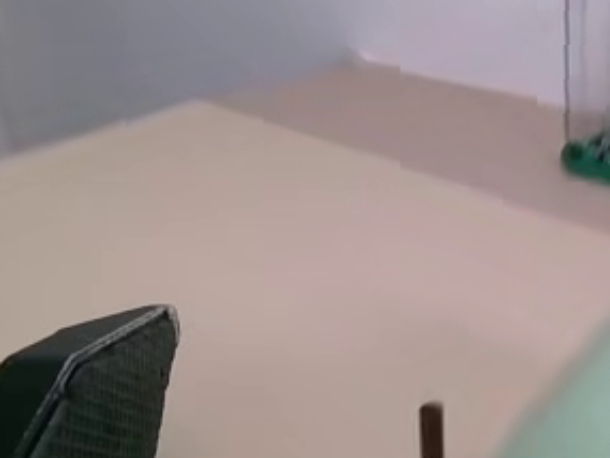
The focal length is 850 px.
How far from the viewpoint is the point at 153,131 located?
83.9cm

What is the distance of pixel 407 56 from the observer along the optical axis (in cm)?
88.1

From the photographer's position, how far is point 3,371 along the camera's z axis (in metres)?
0.078

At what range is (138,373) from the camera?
0.090 metres

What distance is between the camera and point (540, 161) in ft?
2.074

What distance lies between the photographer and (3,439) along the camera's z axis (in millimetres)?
68

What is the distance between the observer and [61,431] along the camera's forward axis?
71 millimetres
